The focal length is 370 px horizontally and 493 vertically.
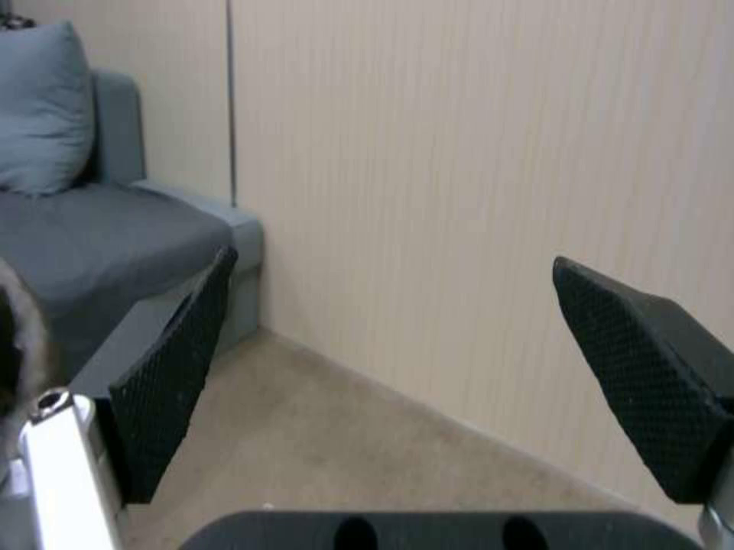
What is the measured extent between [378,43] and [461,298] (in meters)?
0.480

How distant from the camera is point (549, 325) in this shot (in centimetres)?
79.4

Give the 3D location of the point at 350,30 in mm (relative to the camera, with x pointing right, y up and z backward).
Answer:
(-41, 435, -882)

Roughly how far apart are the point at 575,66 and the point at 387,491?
2.349 feet

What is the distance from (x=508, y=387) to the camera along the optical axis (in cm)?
86.3

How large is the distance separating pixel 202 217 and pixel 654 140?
3.340 feet

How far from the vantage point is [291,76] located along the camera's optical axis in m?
0.984

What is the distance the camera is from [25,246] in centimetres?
75.2

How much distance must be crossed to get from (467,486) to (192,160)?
1092 mm

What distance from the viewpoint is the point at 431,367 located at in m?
0.953

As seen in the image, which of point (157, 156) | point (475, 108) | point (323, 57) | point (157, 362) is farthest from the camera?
point (157, 156)

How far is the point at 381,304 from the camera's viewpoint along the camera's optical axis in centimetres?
98.8

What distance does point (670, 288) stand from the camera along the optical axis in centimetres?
67.9

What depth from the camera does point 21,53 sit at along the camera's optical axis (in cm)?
109.9

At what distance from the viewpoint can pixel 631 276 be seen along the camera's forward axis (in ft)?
2.314

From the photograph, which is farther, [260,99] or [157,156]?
[157,156]

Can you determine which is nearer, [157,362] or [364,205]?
[157,362]

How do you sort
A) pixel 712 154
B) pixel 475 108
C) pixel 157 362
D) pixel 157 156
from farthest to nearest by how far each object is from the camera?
pixel 157 156 → pixel 475 108 → pixel 712 154 → pixel 157 362

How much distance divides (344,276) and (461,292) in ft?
1.059

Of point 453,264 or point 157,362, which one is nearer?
point 157,362

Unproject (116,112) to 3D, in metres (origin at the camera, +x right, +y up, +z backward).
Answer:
(-0.832, 0.404, -1.231)

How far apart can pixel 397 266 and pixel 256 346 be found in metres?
0.489

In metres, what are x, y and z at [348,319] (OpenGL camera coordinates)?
(-0.055, -0.094, -1.051)
